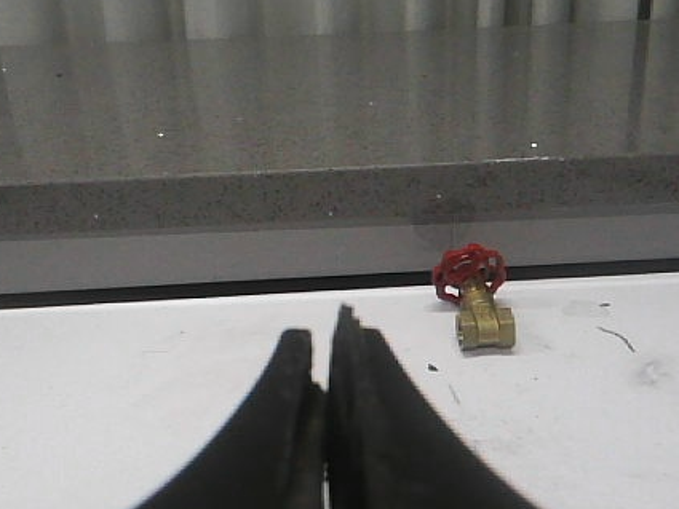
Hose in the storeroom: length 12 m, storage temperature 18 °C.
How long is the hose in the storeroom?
The hose in the storeroom is 12 m long.
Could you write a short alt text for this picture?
A brass valve with a red handwheel rests on a white surface in front of a speckled dark ledge, with dark gripper fingers in the foreground.
Is the gap between the camera and the valve at column 476, row 297 smaller than 0.9 m? Yes or no?
Yes
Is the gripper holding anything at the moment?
No, there is nothing held in the gripper's dark fingers.
Let me know how far beyond the point at column 646, row 249 the point at column 441, row 0 sits along the viewing direction. (in m) Reply in plain English.
Depth-wise, the point at column 441, row 0 exceeds the point at column 646, row 249 by 0.586 m.
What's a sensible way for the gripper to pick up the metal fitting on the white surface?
Close the jaws firmly around its solid metal body, taking care not to turn the wheel on top.
Estimate how far from the lens the point at column 72, row 324 is. (in m) Reply in plain English.
The point at column 72, row 324 sits 0.555 m from the camera.
